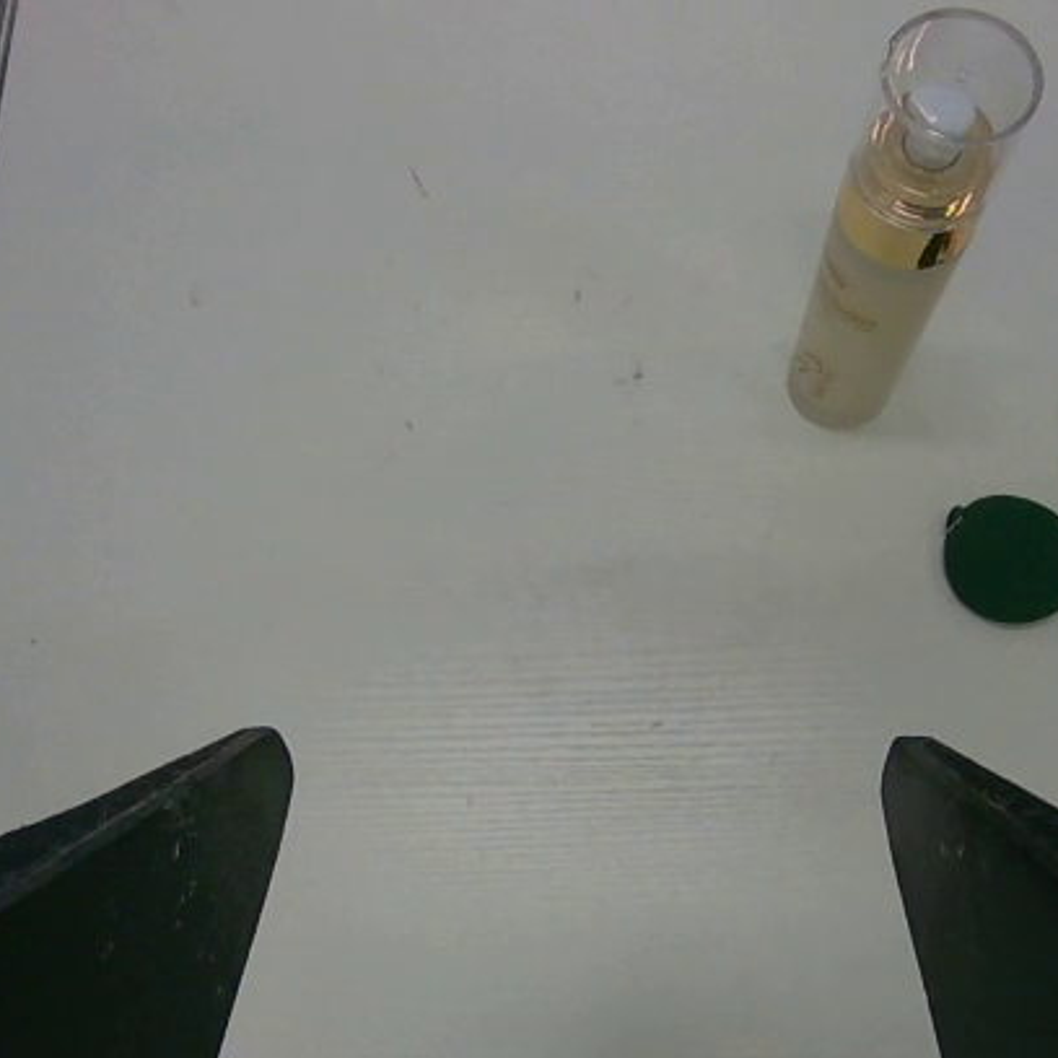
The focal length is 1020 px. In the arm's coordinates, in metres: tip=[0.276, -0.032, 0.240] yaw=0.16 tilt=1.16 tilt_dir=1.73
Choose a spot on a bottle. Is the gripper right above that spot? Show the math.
Bottle: pixel (958, 76)
Spot straight below the gripper: (609, 859)
Offset right in the picture ≈ 0.092 m
Offset up in the picture ≈ 0.186 m
Picture right, in the arm's axes = (cos(yaw), sin(yaw)) = (cos(0.16), sin(0.16)) = (0.987, 0.159)
Picture up, in the arm's axes = (-sin(yaw), cos(yaw)) = (-0.159, 0.987)
Move = offset right × picture right + offset up × picture up = 0.092 × (0.987, 0.159) + 0.186 × (-0.159, 0.987) = (0.061, 0.198) m
Target = tip + move = (0.276, -0.032) + (0.061, 0.198) = (0.337, 0.166) m
Distance to move = √(0.061² + 0.198²) = 0.207 m
Lined up (within 0.02 m)? 0.207 ≥ 0.02, so no
